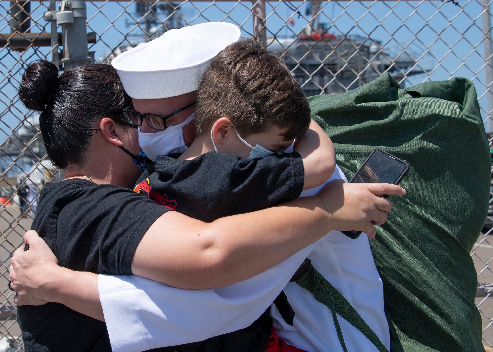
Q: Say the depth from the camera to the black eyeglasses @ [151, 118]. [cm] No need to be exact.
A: 110 centimeters, roughly.
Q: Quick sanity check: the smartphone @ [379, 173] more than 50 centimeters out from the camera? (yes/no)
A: Yes.
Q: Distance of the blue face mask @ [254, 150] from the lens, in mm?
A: Estimated at 1007 millimeters.
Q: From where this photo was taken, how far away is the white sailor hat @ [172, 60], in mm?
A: It's roughly 1045 millimeters from the lens.
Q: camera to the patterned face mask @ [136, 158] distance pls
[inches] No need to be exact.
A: Somewhere near 46 inches.
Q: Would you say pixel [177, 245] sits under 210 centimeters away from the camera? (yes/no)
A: Yes.
